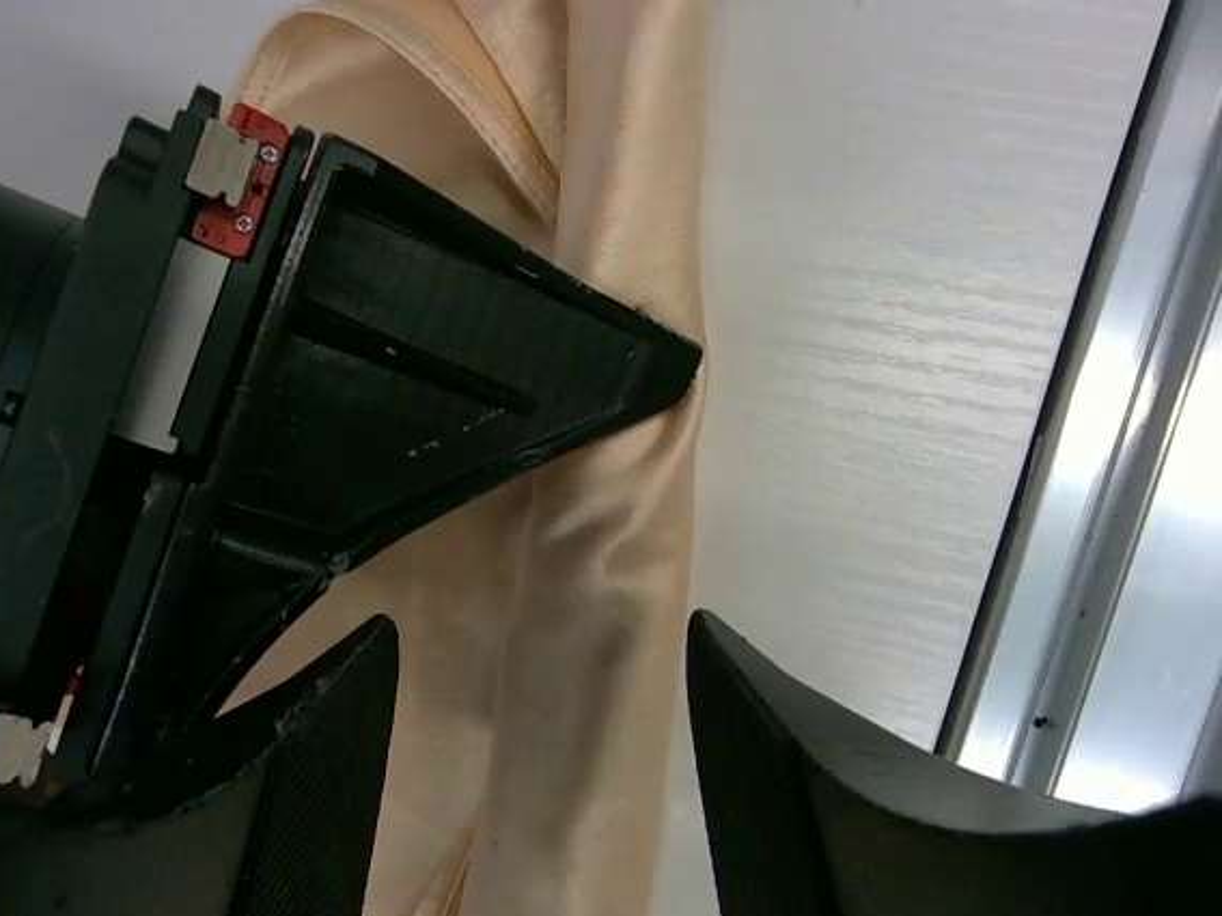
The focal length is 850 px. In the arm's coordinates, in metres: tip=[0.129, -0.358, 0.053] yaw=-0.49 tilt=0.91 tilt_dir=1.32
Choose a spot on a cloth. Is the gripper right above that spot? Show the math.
Cloth: pixel (548, 113)
Going straight down, the gripper lands at: (569, 612)
Error right in the image ≈ -0.008 m
Error up in the image ≈ 0.108 m
Image right, in the arm's axes = (cos(yaw), sin(yaw)) = (cos(-0.49), sin(-0.49)) = (0.882, -0.471)
Image up, in the arm's axes = (-sin(yaw), cos(yaw)) = (0.471, 0.882)
Move = error right × image right + error up × image up = -0.008 × (0.882, -0.471) + 0.108 × (0.471, 0.882) = (0.044, 0.099) m
New position = tip + move = (0.129, -0.358) + (0.044, 0.099) = (0.173, -0.259) m
Distance to move = √(0.044² + 0.099²) = 0.108 m
Lined up (within 0.02 m)? 0.108 ≥ 0.02, so no
